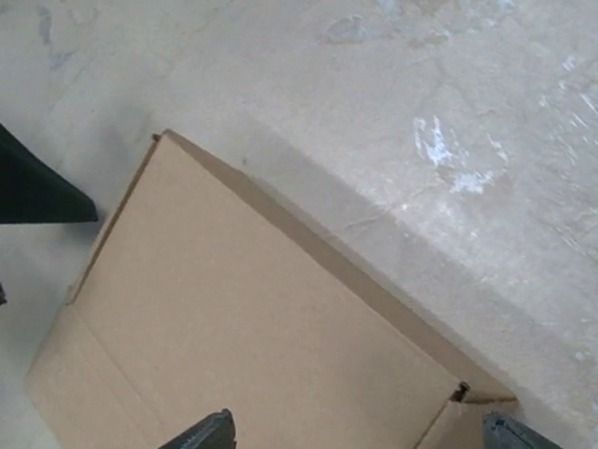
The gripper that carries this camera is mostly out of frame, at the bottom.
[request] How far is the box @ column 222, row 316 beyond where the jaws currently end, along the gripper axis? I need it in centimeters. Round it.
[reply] 8cm.
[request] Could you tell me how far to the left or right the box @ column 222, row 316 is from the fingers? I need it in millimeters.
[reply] Left: 50mm.
